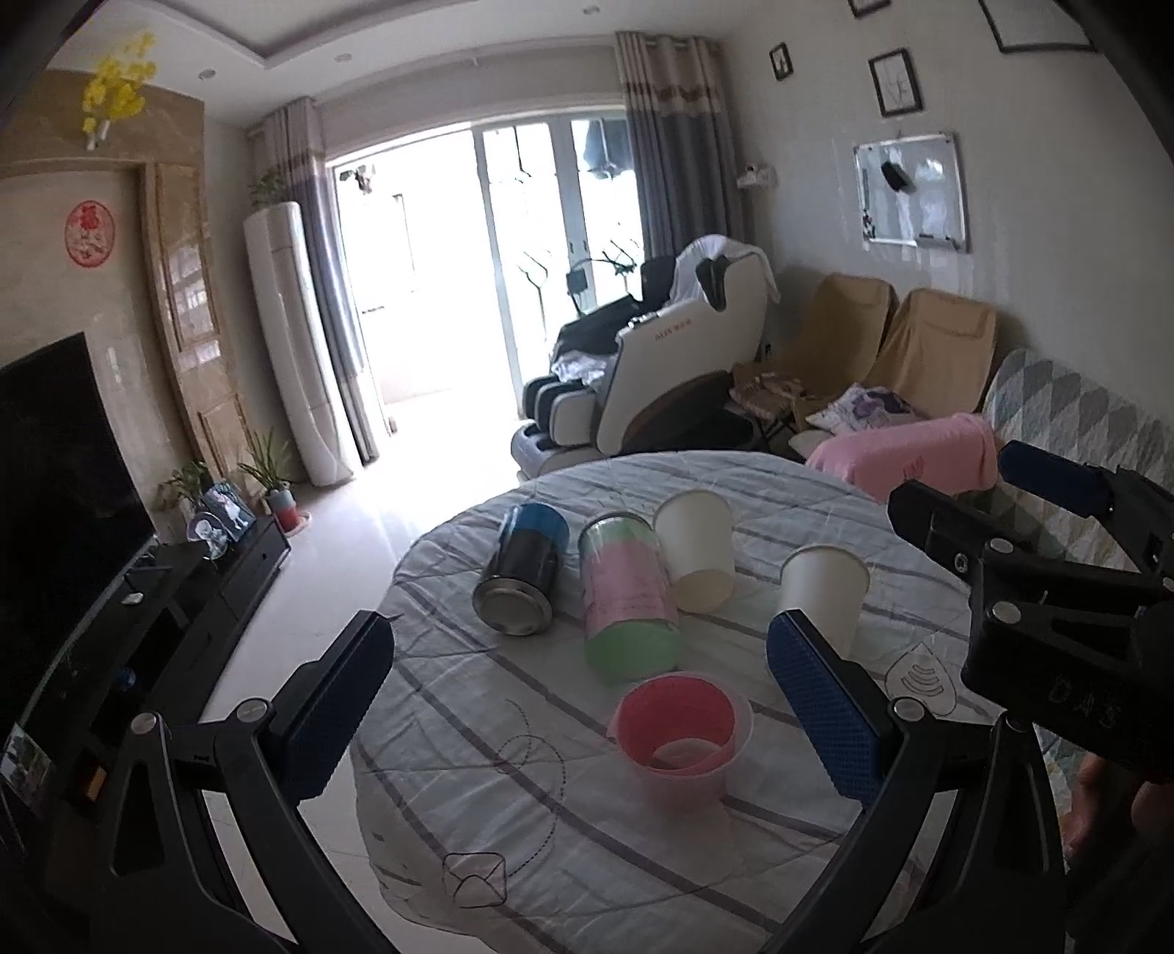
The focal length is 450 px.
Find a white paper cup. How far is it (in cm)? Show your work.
Position in the image: (695, 525)
Opposite edges: (661, 553), (733, 549)
Apparent span = sqrt((733 - 661)**2 + (553 - 549)**2) = 72 px
Physical span ~ 5.8 cm
Distance from the camera = focal length * physical span / apparent span = 450 * 5.8 / 72 = 36.2 cm
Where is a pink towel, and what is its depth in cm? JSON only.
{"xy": [952, 455], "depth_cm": 82.2}
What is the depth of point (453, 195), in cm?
255.5
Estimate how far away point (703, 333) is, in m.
1.798
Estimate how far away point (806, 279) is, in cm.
197.8
